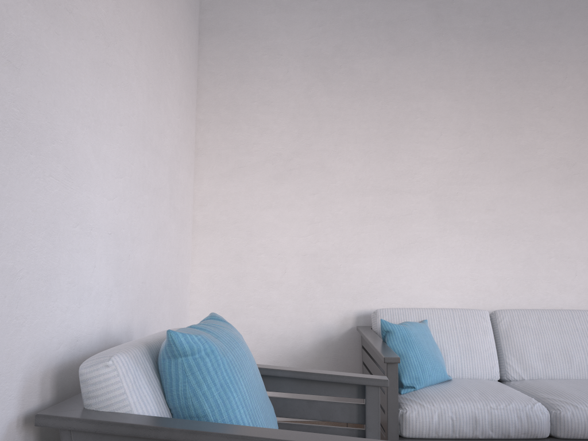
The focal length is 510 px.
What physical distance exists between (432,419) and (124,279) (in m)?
1.41

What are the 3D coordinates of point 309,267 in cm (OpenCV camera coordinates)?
(9, 28, 306)

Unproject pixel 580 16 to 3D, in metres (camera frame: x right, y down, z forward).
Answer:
(1.85, -1.31, 3.28)

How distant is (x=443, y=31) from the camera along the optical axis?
10.6 feet

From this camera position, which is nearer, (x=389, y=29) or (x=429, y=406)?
(x=429, y=406)

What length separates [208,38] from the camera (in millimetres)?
3202

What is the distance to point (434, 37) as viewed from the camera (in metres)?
3.24

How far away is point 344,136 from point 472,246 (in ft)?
3.38

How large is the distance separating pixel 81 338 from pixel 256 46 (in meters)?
2.33

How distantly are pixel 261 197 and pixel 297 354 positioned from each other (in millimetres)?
960

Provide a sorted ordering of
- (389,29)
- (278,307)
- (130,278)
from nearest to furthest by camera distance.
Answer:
1. (130,278)
2. (278,307)
3. (389,29)

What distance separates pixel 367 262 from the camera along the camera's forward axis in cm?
307

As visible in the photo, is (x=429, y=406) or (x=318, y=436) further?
(x=429, y=406)

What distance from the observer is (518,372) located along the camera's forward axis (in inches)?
107

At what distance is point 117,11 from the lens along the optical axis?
65.3 inches

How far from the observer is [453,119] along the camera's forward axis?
318 centimetres

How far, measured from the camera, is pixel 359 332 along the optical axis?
289 cm

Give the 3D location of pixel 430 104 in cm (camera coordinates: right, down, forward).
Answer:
(86, -73, 319)

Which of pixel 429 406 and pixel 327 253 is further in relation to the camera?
pixel 327 253

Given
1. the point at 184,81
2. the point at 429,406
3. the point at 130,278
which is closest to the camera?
the point at 130,278

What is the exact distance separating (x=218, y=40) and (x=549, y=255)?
2439 millimetres

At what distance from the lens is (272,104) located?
10.4 ft

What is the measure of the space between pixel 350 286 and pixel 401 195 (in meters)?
0.64
